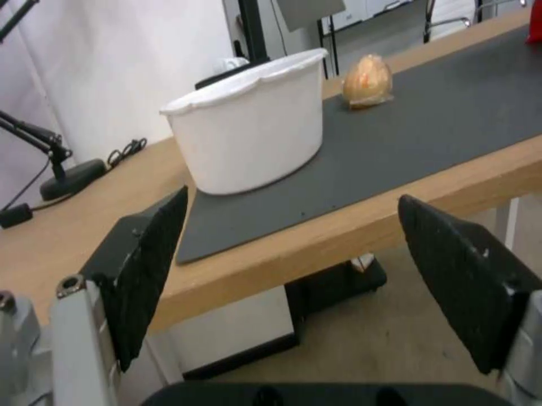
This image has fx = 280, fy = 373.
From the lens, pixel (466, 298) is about 8.6 centimetres away.
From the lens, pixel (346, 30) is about 283.5 centimetres away.
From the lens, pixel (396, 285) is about 125.3 centimetres away.
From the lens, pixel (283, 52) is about 278.8 centimetres away.
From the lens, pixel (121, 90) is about 78.9 centimetres away.
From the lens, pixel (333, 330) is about 117.2 centimetres away.
